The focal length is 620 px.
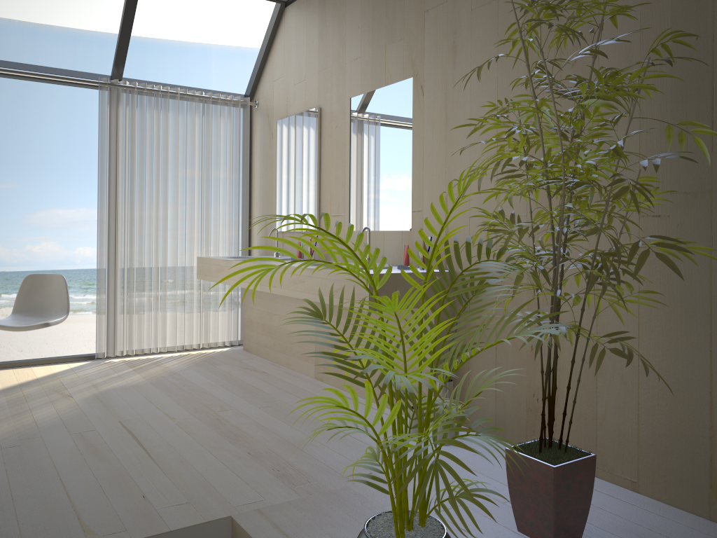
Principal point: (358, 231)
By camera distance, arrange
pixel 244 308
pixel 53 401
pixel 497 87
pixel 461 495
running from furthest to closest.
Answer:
pixel 244 308 → pixel 53 401 → pixel 497 87 → pixel 461 495

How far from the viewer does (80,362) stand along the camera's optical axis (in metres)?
4.56

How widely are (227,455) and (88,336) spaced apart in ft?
41.6

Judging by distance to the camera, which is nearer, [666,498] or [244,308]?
[666,498]

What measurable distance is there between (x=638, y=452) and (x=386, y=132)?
2154 millimetres

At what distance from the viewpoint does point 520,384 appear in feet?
9.19

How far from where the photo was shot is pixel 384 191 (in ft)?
12.2

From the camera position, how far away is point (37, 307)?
4173mm

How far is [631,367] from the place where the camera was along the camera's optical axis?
235 cm

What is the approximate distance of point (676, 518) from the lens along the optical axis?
2106mm

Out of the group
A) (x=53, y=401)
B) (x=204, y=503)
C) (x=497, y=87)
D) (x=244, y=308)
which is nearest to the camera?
(x=204, y=503)

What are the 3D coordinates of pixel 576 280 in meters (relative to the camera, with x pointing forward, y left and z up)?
(2.18, -0.77, -0.17)

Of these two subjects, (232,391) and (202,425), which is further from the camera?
(232,391)

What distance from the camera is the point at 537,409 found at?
107 inches

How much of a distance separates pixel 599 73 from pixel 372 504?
1603 mm

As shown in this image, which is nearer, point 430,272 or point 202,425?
point 430,272

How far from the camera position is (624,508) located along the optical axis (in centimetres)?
218

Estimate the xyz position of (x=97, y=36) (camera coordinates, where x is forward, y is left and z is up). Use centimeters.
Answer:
(1407, 592, 442)

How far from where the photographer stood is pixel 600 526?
204 centimetres

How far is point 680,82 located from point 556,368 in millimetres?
1116

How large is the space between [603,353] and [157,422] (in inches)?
88.6

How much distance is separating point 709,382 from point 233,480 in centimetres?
176

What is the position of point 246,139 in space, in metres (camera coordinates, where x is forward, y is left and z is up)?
(5.20, 0.94, 0.77)
